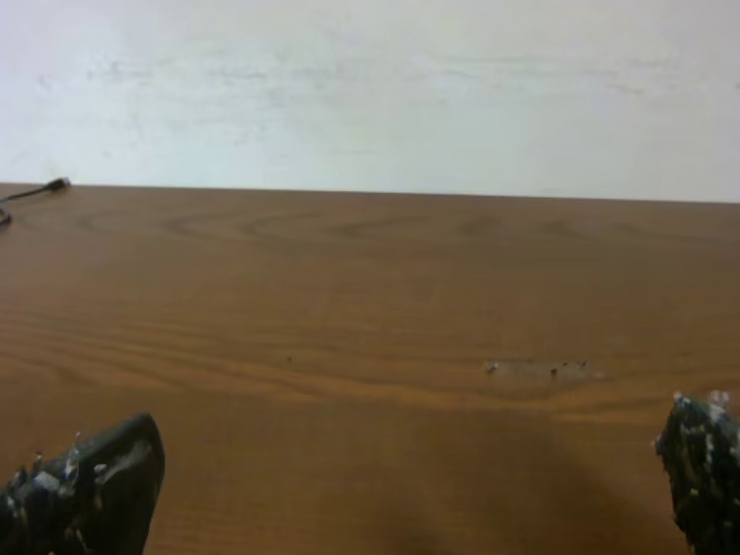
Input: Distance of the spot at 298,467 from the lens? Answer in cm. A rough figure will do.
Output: 29 centimetres, roughly.
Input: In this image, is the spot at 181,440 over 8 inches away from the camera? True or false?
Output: true
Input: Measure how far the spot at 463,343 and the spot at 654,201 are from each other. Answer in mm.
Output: Somewhere around 352 millimetres.
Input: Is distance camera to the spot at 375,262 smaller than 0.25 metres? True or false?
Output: false
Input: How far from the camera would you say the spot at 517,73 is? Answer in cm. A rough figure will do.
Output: Roughly 52 centimetres.
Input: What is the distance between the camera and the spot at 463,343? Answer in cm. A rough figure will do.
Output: Maybe 38 centimetres.
